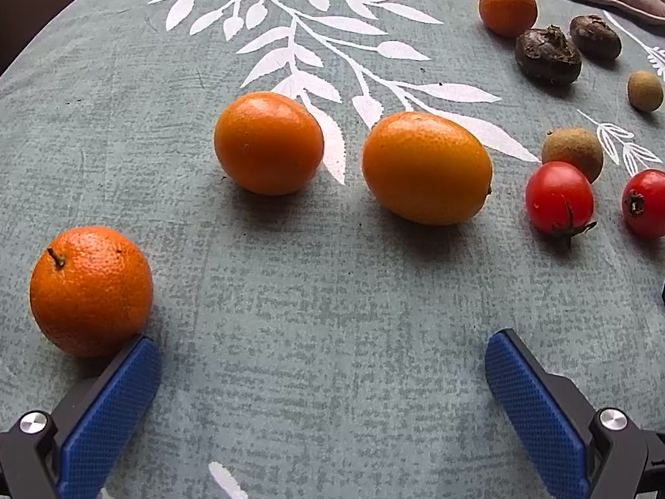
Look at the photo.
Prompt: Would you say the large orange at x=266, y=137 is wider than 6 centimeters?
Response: No.

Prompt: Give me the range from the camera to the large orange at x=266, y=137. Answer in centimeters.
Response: 12.6 centimeters.

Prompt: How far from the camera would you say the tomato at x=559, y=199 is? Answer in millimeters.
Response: 122 millimeters.

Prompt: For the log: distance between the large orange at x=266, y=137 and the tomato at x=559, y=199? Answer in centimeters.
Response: 10.2 centimeters.

